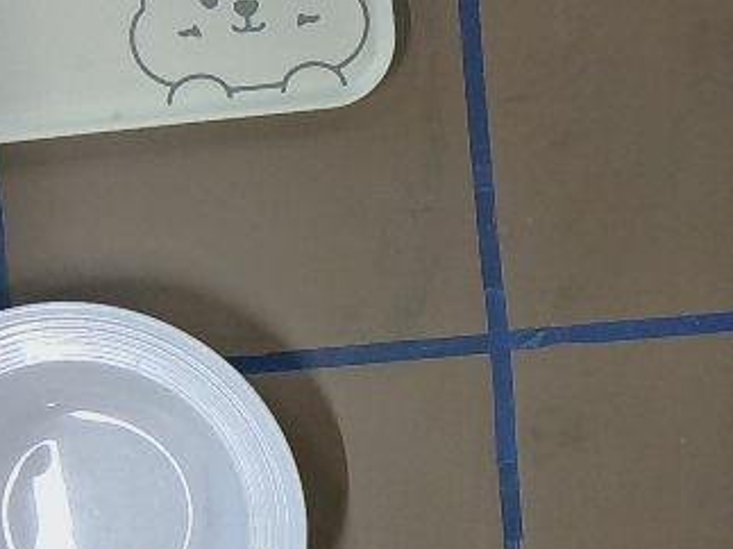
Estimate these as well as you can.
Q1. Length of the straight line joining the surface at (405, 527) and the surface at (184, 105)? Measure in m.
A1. approximately 0.238 metres

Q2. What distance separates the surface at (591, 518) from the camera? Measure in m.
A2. approximately 0.532 metres

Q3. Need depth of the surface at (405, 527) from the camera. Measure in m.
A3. approximately 0.541 metres

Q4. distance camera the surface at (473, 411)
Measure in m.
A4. approximately 0.532 metres

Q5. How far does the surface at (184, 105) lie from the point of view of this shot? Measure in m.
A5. approximately 0.527 metres

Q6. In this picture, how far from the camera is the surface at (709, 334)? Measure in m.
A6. approximately 0.517 metres

